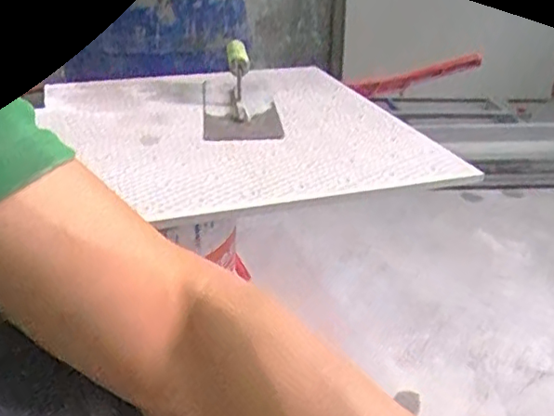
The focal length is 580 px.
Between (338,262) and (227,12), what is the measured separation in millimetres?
679

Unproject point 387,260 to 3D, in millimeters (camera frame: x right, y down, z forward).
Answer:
(214, 102, 1134)

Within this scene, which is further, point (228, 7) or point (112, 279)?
point (228, 7)

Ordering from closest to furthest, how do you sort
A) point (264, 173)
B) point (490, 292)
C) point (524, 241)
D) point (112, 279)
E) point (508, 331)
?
1. point (112, 279)
2. point (264, 173)
3. point (508, 331)
4. point (490, 292)
5. point (524, 241)

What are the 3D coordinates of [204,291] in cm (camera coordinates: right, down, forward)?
(-3.1, 3.6, 25.0)

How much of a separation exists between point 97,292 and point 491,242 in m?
1.139

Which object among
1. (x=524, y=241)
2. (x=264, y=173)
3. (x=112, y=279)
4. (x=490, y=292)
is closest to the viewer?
(x=112, y=279)

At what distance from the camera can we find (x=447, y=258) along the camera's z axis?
116.3 cm

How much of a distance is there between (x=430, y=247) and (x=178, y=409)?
99.7cm

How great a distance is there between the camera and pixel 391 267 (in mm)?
1123

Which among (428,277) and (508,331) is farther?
(428,277)

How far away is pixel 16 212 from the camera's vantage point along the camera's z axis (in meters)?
0.218

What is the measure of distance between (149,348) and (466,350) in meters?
0.827

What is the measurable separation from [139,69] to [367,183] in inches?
36.83

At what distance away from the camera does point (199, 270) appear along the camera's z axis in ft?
0.840

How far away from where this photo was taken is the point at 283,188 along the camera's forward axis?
62.9cm

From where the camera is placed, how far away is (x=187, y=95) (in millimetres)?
916

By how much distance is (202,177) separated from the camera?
662 mm

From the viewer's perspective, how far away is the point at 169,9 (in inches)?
55.12

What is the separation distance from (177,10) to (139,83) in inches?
21.47

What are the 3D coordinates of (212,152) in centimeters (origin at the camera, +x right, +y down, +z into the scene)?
(-8.0, -6.8, 71.9)

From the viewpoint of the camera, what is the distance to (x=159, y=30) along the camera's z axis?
4.620ft

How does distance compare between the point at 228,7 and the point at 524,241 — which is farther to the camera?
the point at 228,7
